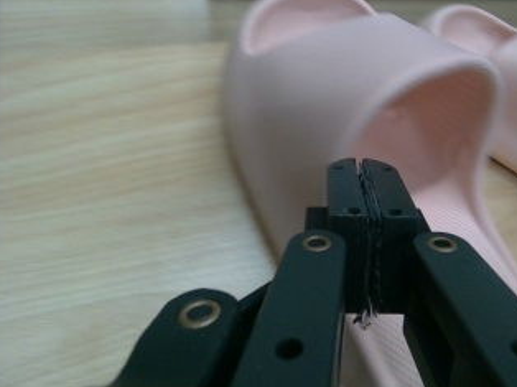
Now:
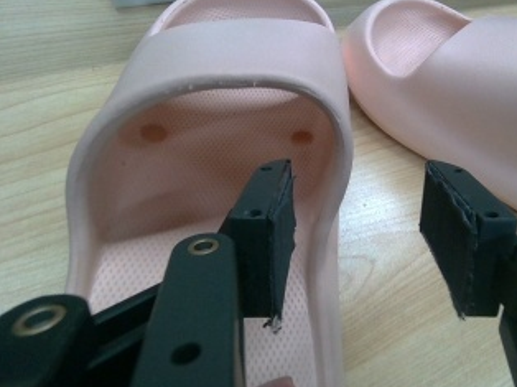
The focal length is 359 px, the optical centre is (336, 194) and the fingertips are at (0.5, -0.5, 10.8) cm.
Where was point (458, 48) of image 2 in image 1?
out of view
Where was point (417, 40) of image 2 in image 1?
[473, 45]
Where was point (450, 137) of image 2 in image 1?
[511, 129]
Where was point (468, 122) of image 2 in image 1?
out of view
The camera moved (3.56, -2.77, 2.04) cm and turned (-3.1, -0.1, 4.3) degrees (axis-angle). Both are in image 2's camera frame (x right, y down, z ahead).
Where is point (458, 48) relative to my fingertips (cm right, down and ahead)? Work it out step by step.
Same point in image 1: out of view, so can't triangulate
Depth ≈ 17.1 cm
Right of the camera = (x - centre x) × depth / focal length = (458 - 336) × 17.1 / 359 = 5.8 cm
Down from the camera = (y - centre y) × depth / focal length = (48 - 194) × 17.1 / 359 = -7.0 cm
From the fingertips = (right, down, depth) - fingertips = (5.8, -7.0, 17.1) - (0.5, -0.5, 10.8) = (5.3, -6.5, 6.3) cm
Between the fingers? no
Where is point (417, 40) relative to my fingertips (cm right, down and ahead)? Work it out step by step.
Same point in image 1: (473, 45)
Lens distortion: small
Corrected for the turn = (473, 45) rotated by (3.1, 0.1, -4.3) degrees = (465, 11)
Parallax in x = 465 - 417 = 48 px
Pixels from centre = 465 - 336 = 129 px
Depth = (focal length × move right - pixels from centre × move ahead) / parallax = (359 × 3.56 - 129 × 2.04) / 48 = (1278.04 - 263.16) / 48 = 1014.88 / 48 = 21.1 cm
Right of the camera = (x - centre x) × depth / focal length = (417 - 336) × 21.1 / 359 = 4.8 cm
Down from the camera = (y - centre y) × depth / focal length = (40 - 194) × 21.1 / 359 = -9.1 cm
From the fingertips = (right, down, depth) - fingertips = (4.8, -9.1, 21.1) - (0.5, -0.5, 10.8) = (4.3, -8.6, 10.3) cm
Between the fingers? no
